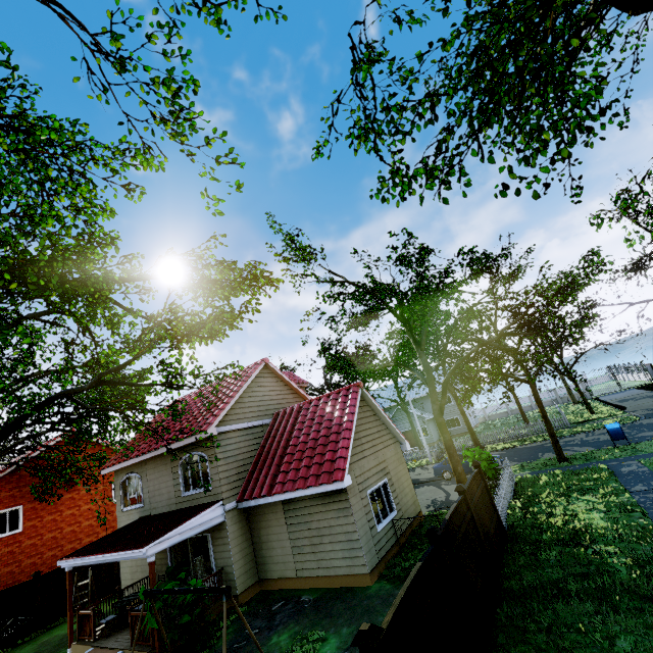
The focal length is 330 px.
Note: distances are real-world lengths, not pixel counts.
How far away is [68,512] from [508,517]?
1017 inches

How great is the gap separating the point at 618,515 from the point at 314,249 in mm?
15516

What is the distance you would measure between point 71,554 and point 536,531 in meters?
17.3

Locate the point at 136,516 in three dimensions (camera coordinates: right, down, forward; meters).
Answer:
(-9.18, 9.18, 15.75)

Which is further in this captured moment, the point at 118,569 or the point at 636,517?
the point at 118,569

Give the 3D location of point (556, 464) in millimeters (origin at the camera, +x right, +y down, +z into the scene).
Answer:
(12839, 7715, 18219)

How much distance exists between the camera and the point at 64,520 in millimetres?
21016

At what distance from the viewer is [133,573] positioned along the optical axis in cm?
1531

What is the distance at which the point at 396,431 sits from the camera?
16.2 metres

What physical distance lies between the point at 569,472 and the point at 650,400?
23.3 meters

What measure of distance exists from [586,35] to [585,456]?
20932 millimetres

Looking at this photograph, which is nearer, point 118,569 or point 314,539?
point 314,539

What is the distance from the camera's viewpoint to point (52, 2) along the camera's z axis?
8594 mm

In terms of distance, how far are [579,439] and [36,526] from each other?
36053 millimetres

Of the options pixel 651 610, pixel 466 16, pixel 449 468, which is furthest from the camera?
pixel 449 468

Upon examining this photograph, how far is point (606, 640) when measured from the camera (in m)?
6.04

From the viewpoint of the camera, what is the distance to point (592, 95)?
368 cm

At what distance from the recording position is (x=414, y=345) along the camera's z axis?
16.0m

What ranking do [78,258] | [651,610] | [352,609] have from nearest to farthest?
[651,610] → [78,258] → [352,609]

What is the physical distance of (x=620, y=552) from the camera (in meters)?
8.53

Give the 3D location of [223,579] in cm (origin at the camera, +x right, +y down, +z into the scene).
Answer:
(-388, 957, 1237)

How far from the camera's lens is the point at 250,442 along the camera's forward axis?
49.8 feet

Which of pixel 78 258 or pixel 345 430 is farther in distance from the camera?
pixel 345 430
